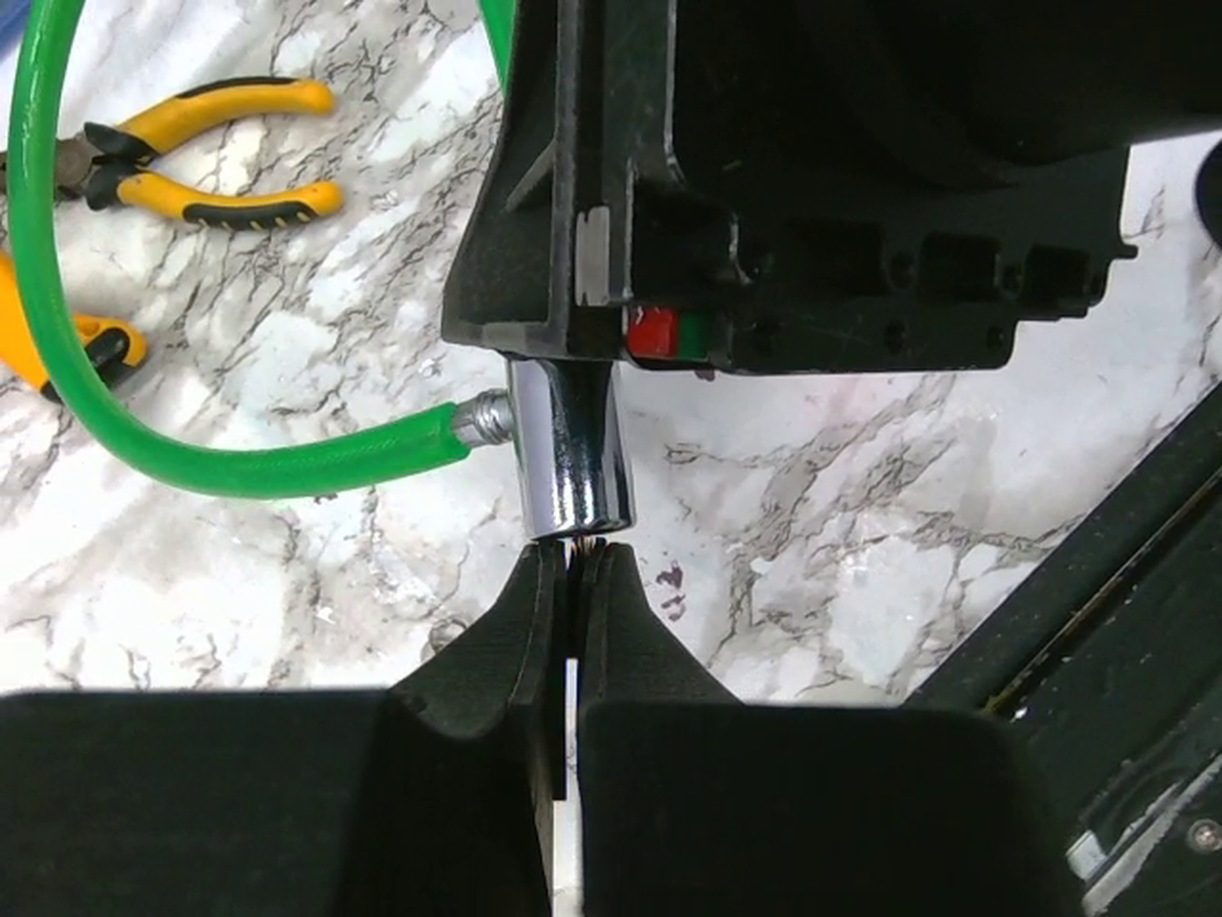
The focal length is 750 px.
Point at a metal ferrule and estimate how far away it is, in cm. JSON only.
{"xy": [482, 419], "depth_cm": 14.5}
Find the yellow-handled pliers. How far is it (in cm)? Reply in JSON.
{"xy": [168, 125], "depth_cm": 28.2}
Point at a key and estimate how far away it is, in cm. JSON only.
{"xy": [575, 551], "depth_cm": 13.5}
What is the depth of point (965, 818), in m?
0.031
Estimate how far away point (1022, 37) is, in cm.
5.4
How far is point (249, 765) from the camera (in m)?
0.033
